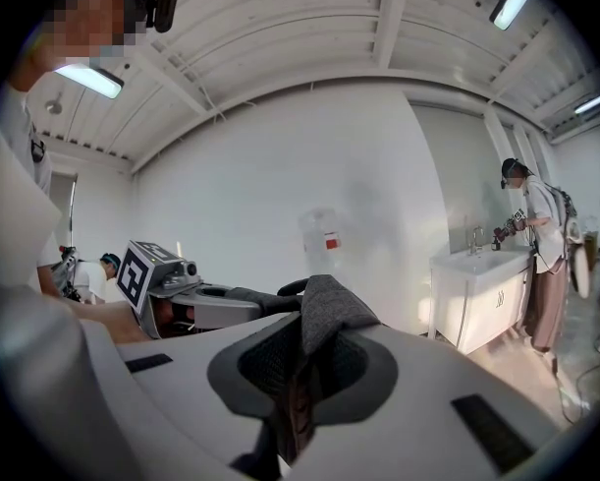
Of the two, the spot at pixel (209,147) and the spot at pixel (291,105), which is closest to the camera?
spot at pixel (291,105)
Estimate the camera's range to the spot at pixel (254,282). (Unit: m)
1.29
How much deeper does the spot at pixel (272,270) sit in the image than the spot at pixel (327,335)? (Unit: m)
1.17
Please tell me the depth of the spot at pixel (258,149) as seen from the camera. (Unit: m)
1.26
Range to the spot at pixel (361,265)? (Unit: m)
1.11
